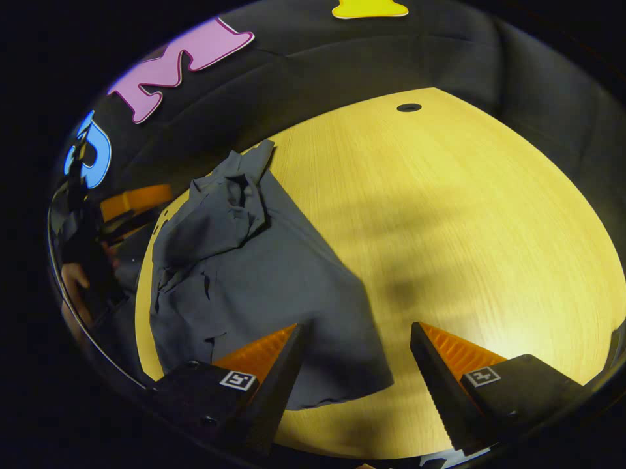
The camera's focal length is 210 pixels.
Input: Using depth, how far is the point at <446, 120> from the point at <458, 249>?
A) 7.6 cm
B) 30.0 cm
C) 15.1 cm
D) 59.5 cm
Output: B)
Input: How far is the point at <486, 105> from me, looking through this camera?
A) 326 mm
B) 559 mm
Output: A)
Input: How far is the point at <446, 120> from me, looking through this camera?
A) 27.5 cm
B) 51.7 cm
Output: A)
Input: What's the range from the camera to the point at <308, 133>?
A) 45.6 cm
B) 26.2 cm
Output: A)
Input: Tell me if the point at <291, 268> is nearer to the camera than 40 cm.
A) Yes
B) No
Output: A)
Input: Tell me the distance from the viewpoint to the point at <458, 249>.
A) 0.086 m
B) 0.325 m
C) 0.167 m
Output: C)
